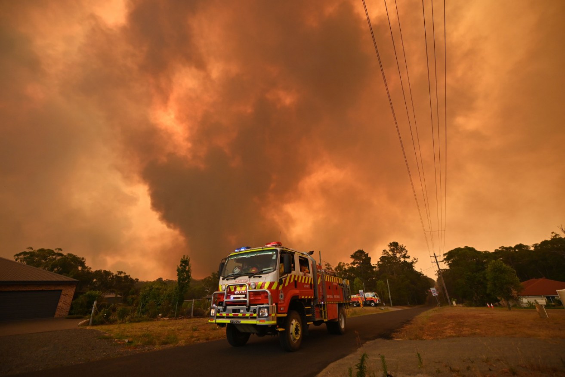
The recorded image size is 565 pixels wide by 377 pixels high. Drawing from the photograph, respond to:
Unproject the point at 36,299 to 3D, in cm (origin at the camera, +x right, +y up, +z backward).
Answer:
(-2195, -990, -2166)

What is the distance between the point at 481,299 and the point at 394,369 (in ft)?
182

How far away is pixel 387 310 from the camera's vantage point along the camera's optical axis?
4266 centimetres

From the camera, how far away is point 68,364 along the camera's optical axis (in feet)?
20.9

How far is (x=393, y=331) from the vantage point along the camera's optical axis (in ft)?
42.0

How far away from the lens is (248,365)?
20.3ft

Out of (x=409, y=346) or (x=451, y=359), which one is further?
(x=409, y=346)

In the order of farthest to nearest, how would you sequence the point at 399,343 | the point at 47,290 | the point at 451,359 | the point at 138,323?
1. the point at 47,290
2. the point at 138,323
3. the point at 399,343
4. the point at 451,359

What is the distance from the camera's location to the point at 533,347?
21.4 ft

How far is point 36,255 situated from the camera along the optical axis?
49.2 metres

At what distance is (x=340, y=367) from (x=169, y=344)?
713cm

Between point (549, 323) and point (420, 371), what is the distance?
1200 centimetres

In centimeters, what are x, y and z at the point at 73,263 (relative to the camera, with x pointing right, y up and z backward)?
(-4551, -1625, -5275)

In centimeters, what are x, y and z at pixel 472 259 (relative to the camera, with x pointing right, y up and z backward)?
(5395, -2008, -6875)

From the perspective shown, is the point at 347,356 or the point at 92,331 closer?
the point at 347,356

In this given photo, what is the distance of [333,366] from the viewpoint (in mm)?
5746

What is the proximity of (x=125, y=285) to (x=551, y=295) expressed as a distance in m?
94.5

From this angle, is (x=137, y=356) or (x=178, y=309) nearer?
(x=137, y=356)

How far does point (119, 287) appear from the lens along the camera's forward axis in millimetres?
64375

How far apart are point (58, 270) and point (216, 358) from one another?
205 feet

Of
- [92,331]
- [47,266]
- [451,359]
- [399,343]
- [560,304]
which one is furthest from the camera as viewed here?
[47,266]

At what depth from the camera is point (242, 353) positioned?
7.53 metres

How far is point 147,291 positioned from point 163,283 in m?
4.89
